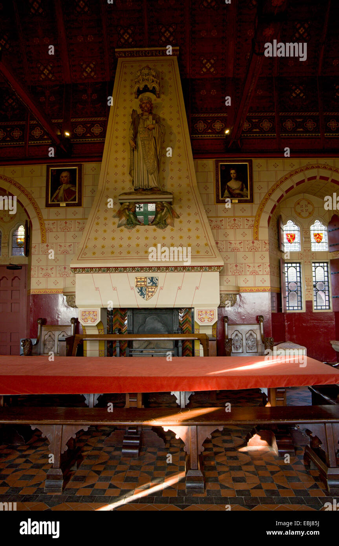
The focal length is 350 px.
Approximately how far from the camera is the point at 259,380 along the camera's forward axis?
3373 mm

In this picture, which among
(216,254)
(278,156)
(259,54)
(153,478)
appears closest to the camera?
(153,478)

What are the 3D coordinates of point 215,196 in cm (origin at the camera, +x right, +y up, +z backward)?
(114, 190, -875)

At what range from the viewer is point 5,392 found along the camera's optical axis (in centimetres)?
346

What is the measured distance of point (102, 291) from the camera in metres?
7.41

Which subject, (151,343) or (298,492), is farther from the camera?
(151,343)

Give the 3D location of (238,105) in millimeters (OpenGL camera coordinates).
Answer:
(1362, 3312, -7004)

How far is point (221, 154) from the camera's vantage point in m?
8.79

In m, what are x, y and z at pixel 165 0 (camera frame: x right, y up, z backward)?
(-0.09, 6.54, -8.47)

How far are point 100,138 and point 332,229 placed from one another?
22.0 ft

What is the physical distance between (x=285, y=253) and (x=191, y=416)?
7.69m

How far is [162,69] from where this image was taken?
332 inches

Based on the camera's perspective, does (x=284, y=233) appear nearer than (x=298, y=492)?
No

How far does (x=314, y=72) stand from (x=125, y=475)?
32.6 ft

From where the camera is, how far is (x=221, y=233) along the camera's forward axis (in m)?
8.65

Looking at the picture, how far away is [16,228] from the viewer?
10.5 meters

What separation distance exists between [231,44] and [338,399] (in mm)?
8432

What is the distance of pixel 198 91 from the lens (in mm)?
9078

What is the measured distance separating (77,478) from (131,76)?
8.37 metres

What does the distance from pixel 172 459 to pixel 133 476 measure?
55cm

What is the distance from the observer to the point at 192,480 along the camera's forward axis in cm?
320
